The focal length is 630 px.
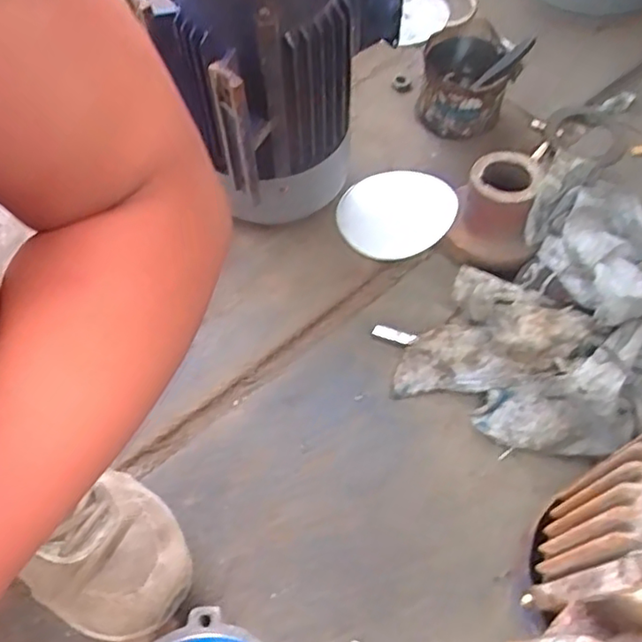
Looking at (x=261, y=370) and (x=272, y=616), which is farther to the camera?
(x=261, y=370)

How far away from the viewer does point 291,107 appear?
1.868 ft

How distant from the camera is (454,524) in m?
0.561

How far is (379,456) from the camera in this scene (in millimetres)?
590

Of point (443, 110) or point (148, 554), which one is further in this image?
point (443, 110)

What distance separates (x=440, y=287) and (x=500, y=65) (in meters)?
0.268

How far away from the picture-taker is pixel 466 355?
2.022 feet

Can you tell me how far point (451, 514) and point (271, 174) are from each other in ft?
1.195

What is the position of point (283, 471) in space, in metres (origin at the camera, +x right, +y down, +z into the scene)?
(-0.036, 0.142, 0.583)

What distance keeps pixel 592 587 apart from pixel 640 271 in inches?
11.44

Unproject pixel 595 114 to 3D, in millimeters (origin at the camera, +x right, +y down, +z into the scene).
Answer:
(325, -244, 768)

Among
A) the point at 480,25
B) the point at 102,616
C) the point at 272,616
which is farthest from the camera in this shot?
the point at 480,25

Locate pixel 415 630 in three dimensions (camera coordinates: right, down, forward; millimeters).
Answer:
(77, 258, 516)

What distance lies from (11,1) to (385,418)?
1.573 feet

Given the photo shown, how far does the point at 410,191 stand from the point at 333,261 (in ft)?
0.383

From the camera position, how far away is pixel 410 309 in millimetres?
662

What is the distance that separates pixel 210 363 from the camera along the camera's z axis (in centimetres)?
62.7

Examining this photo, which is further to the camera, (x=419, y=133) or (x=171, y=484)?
(x=419, y=133)

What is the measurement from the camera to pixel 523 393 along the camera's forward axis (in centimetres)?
59.7

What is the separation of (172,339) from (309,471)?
329 mm

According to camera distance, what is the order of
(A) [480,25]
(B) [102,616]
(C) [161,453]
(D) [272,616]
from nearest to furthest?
(B) [102,616] → (D) [272,616] → (C) [161,453] → (A) [480,25]

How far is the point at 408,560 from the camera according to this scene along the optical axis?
54.8 centimetres

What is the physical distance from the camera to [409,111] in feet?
2.627
